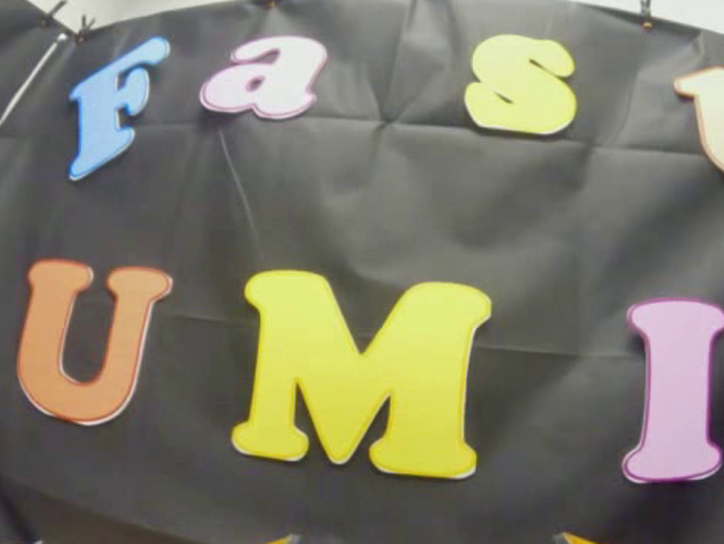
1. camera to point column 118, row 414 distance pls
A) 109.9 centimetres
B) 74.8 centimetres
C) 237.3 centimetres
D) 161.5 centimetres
B
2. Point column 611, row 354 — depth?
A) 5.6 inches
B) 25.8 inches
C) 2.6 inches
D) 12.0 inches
B
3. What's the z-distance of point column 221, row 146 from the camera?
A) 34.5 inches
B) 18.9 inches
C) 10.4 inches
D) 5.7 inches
A
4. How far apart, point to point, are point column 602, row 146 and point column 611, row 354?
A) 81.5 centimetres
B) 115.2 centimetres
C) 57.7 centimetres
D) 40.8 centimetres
D
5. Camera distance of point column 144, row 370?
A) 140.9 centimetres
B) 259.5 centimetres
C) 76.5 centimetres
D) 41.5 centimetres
C
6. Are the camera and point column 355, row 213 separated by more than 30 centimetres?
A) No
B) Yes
B
